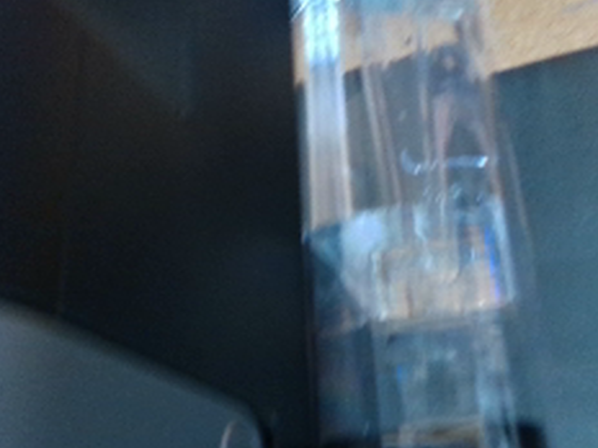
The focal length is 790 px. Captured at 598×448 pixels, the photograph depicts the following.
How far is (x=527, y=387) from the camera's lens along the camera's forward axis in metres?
0.245

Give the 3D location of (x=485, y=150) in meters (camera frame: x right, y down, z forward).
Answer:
(0.071, -0.028, 0.300)

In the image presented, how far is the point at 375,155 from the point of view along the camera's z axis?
307 mm

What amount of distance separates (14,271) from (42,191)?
0.066 ft

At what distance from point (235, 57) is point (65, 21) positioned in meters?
0.097

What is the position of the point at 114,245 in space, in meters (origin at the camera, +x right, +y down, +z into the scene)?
(-0.041, 0.005, 0.178)

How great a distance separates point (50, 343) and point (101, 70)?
72mm

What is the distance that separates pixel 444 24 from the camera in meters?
0.331

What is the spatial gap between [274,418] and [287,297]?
4.5 cm

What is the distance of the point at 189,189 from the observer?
0.218 m

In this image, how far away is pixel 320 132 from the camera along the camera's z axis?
316 mm

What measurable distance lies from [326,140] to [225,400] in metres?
0.134

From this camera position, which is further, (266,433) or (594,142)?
(594,142)

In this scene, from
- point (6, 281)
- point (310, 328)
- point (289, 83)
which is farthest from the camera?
point (289, 83)

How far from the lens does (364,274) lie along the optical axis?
280 mm

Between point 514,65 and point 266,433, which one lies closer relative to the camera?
point 266,433

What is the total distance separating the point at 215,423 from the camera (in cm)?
20.2

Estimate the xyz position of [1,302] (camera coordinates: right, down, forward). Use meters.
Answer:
(-0.054, 0.014, 0.143)

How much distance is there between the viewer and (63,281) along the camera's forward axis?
0.517 feet

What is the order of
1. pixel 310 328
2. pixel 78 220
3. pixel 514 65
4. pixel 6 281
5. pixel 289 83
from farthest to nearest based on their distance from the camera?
1. pixel 514 65
2. pixel 289 83
3. pixel 310 328
4. pixel 78 220
5. pixel 6 281

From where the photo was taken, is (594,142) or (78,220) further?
(594,142)

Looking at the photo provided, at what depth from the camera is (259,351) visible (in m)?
0.234

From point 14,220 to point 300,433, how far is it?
0.130 metres
